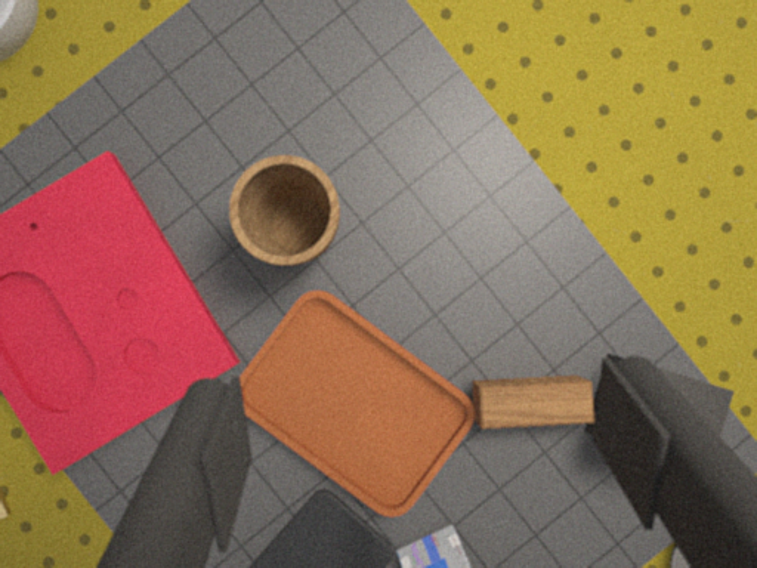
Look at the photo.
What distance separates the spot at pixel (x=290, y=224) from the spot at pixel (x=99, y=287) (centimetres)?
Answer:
13.5 centimeters.
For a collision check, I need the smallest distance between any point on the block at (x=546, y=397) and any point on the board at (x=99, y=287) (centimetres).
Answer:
16.2 centimeters.
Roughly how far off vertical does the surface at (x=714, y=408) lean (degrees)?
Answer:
90°.
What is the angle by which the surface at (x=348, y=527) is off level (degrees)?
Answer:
0°.
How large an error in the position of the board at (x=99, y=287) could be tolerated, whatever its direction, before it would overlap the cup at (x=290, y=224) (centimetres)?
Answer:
6.0 centimeters.
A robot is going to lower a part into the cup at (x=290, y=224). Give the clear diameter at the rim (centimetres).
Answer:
5.2 centimeters.
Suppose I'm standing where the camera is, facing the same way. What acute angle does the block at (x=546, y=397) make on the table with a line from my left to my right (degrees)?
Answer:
3°.
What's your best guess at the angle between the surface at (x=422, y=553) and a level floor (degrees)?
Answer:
45°.
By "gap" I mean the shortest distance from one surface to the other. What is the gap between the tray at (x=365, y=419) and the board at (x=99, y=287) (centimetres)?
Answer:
0.7 centimeters.
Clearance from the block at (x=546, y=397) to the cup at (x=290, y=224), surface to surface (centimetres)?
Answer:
13.4 centimeters.
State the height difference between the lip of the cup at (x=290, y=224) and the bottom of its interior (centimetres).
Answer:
7.6 centimeters.
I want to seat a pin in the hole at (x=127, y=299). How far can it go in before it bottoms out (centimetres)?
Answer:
0.4 centimeters.
